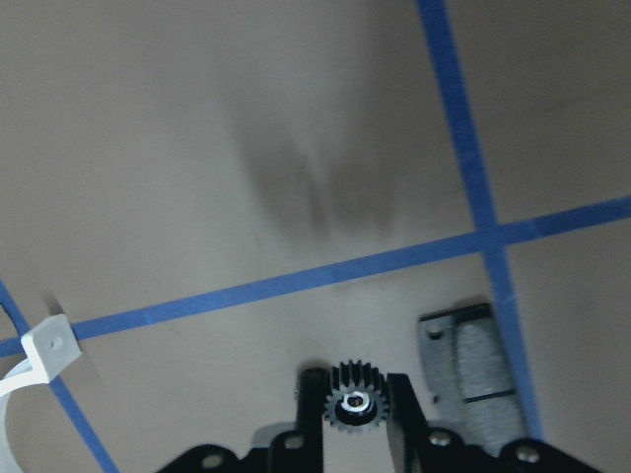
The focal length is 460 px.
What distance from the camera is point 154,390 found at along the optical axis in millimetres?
248

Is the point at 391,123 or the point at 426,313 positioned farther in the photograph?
the point at 426,313

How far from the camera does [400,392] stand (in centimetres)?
13.9

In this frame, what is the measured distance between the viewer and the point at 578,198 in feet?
0.626

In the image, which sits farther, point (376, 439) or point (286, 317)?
point (286, 317)

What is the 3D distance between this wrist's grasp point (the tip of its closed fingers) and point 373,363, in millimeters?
71

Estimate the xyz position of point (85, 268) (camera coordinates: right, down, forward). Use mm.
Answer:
(-114, 15, 224)

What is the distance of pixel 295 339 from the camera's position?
0.748 feet

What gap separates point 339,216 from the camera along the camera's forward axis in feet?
0.665

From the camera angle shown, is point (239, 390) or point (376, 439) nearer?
point (376, 439)

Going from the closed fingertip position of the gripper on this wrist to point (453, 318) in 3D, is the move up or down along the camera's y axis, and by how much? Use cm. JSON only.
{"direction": "up", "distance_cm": 2.0}

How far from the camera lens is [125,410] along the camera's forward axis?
25.5 centimetres

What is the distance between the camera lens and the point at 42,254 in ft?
0.731

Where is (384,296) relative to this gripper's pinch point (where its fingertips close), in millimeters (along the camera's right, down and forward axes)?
(19, -30, 55)

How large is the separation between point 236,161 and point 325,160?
0.039m

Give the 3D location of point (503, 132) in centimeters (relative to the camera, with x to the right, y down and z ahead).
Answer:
(7.4, -4.3, 18.4)

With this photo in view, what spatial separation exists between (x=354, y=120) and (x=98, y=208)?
0.406 feet

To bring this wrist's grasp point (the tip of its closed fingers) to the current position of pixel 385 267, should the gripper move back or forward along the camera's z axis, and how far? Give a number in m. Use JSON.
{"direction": "forward", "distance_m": 0.049}

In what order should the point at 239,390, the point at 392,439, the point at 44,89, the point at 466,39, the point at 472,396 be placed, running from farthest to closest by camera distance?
the point at 239,390
the point at 472,396
the point at 44,89
the point at 466,39
the point at 392,439

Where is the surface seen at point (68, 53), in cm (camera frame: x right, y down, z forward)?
(-10.3, -7.6, 18.7)

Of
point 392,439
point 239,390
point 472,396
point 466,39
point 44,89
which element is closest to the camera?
point 392,439

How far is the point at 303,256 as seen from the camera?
0.211 m

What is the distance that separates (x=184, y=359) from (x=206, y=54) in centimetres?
15.0

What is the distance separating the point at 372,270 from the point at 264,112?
0.085 m

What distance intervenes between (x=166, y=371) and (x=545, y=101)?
22.0 centimetres

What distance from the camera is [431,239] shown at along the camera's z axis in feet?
0.666

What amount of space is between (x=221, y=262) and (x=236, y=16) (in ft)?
0.348
